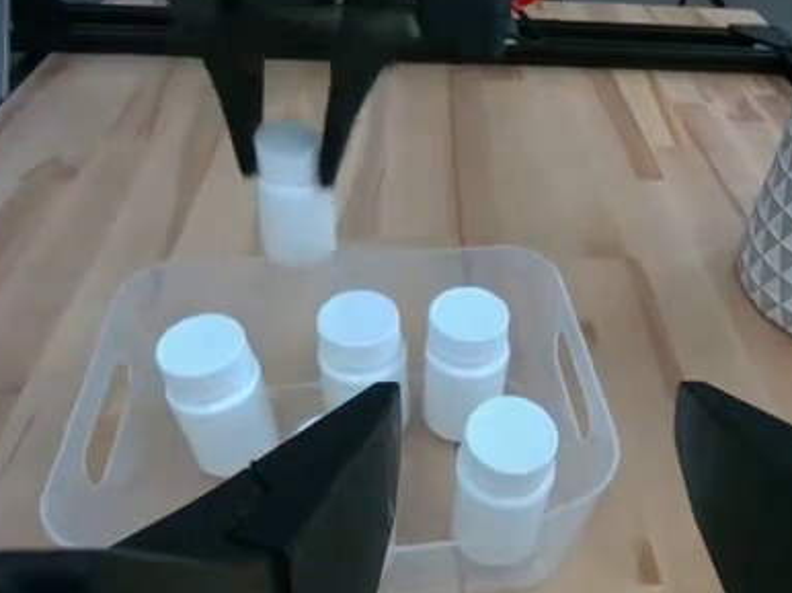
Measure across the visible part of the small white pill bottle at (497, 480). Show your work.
Physical size ≈ 3.7 cm
Edge pixels: (457, 477), (553, 485)
Apparent size = sqrt((553 - 457)^2 + (485 - 477)^2) = 96 px
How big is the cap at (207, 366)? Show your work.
Physical size ≈ 3.8 cm
Edge pixels: (186, 318), (222, 399)
Apparent size = sqrt((222 - 186)^2 + (399 - 318)^2) = 89 px
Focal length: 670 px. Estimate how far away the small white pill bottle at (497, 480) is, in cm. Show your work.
Depth = focal length * physical size / apparent size = 670 * 3.7 / 96 = 25.8 cm
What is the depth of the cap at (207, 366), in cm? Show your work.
Depth = focal length * physical size / apparent size = 670 * 3.8 / 89 = 28.6 cm
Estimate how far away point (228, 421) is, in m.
0.286
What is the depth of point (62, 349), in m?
0.364
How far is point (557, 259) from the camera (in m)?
0.451
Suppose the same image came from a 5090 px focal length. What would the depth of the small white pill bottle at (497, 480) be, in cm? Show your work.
Depth = focal length * physical size / apparent size = 5090 * 3.7 / 96 = 196.2 cm
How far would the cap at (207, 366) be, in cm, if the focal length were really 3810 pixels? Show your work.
Depth = focal length * physical size / apparent size = 3810 * 3.8 / 89 = 162.7 cm
